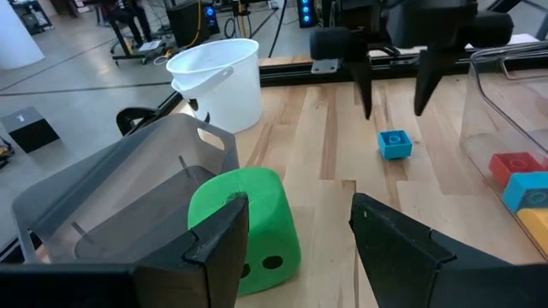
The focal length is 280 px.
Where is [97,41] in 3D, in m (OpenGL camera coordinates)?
(-3.045, 1.962, -4.663)

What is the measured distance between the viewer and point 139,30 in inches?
152.86

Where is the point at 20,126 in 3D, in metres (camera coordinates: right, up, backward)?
(-2.156, 0.260, -2.318)

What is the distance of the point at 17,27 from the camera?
412.0 centimetres

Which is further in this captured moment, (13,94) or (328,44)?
(13,94)

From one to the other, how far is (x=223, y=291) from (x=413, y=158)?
32.2cm

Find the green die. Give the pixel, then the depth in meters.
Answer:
(272,231), 0.197 meters

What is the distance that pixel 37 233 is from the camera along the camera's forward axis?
25.6 centimetres

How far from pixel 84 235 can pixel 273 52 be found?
128.04 inches

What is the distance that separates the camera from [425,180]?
0.304m

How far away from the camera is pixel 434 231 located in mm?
74

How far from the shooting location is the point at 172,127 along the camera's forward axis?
357mm

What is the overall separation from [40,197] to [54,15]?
7168 mm

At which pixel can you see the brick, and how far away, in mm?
(394, 143), 334 mm

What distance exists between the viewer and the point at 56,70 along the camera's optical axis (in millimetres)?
4188

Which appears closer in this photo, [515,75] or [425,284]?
[425,284]

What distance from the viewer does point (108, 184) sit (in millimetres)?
324

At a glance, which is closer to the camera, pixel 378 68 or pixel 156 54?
pixel 378 68

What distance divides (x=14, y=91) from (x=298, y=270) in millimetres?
4992
